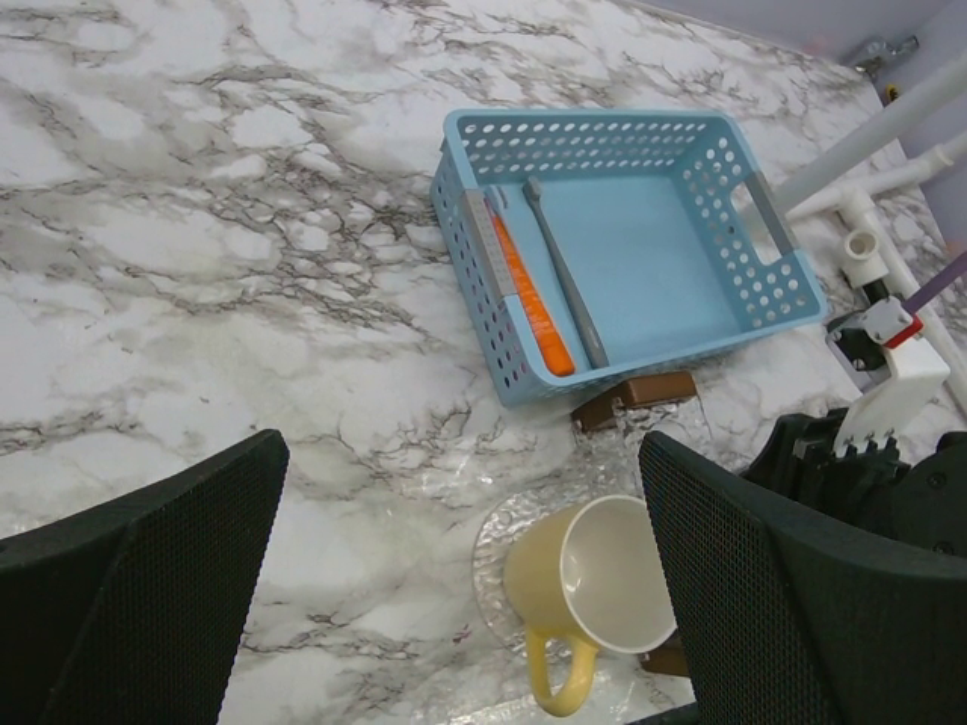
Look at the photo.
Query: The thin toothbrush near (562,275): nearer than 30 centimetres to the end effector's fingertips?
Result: nope
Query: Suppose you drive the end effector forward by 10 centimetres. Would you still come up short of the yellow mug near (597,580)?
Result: nope
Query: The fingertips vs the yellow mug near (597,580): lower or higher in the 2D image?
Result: higher
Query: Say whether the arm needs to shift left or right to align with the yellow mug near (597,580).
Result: right
